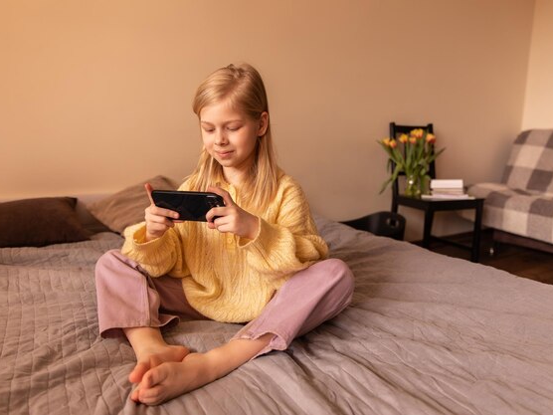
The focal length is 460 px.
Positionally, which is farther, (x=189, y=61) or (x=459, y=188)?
(x=459, y=188)

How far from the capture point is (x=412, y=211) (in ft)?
9.55

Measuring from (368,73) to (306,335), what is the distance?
1.94 meters

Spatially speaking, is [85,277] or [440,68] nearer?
[85,277]

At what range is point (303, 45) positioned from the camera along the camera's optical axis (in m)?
2.36

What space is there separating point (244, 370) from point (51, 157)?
4.76ft

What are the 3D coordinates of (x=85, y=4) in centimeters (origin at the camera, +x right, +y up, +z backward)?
(-76, 80, -184)

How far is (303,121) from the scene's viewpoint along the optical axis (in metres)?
2.42

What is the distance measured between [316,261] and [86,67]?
1.39 meters

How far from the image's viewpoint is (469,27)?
9.70ft

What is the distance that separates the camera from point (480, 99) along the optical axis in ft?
10.2

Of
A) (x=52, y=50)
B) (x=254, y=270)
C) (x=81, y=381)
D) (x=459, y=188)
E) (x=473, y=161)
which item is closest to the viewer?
(x=81, y=381)

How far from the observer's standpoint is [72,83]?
187 cm

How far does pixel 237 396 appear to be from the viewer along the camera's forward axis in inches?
29.6

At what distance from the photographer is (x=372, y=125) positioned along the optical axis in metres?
2.67

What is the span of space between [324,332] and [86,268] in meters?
0.79

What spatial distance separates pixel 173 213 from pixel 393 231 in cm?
159

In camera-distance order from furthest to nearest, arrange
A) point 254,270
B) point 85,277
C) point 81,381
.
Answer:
point 85,277
point 254,270
point 81,381

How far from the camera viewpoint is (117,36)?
1.92 metres

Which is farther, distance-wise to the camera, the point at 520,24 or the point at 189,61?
the point at 520,24

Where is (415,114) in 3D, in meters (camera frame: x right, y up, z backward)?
(0.85, 0.57, -2.81)

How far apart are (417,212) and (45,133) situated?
2145mm

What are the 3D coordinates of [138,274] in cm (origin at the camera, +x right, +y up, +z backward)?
(-30, -15, -101)
